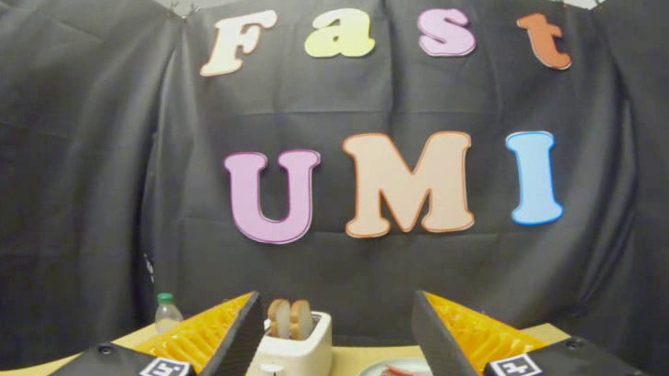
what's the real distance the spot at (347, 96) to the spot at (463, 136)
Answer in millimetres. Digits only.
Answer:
340
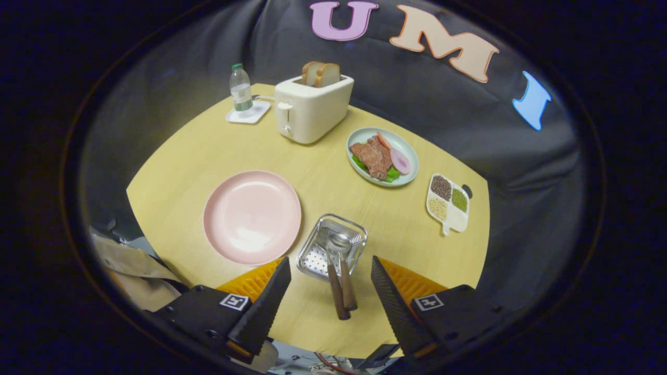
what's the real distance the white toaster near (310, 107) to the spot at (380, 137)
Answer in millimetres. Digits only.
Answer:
218
